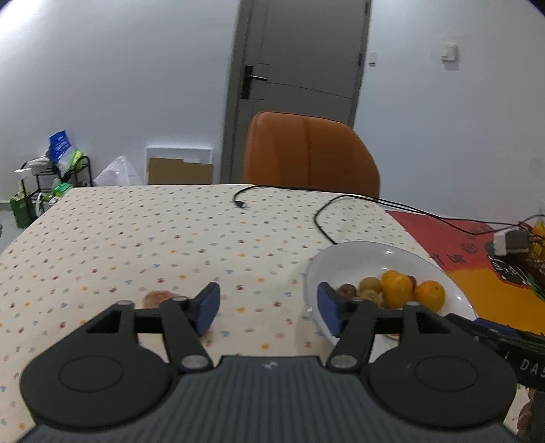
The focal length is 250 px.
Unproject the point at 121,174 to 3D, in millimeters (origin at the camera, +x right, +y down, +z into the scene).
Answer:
(-936, -336, 1377)

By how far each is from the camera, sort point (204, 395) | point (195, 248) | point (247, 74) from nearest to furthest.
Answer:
point (204, 395) < point (195, 248) < point (247, 74)

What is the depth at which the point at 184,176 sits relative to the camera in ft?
5.284

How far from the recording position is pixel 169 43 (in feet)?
3.966

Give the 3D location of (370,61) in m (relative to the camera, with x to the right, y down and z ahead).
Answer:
(0.681, -1.130, 1.351)

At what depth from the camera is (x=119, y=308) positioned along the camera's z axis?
83 mm

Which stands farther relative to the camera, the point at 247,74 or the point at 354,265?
the point at 247,74

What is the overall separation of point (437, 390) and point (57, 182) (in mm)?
2032

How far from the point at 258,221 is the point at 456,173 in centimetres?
89.6

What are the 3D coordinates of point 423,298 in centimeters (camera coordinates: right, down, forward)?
(17.4, 7.9, 24.3)

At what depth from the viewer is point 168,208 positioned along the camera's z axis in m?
0.410

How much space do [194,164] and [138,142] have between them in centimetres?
44.4

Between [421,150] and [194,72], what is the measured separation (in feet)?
4.579

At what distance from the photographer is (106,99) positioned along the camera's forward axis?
1297mm

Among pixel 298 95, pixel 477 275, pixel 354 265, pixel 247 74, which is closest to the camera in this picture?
pixel 354 265

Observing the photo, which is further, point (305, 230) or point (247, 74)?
point (247, 74)

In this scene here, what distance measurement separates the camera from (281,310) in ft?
0.815

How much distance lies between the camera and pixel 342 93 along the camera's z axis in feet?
5.055

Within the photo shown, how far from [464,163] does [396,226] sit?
2.118 feet

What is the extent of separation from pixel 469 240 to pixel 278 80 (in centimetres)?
145.3

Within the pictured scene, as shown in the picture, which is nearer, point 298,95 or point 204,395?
point 204,395

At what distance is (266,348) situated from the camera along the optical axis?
206 millimetres

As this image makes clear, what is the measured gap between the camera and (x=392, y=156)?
126.0 cm
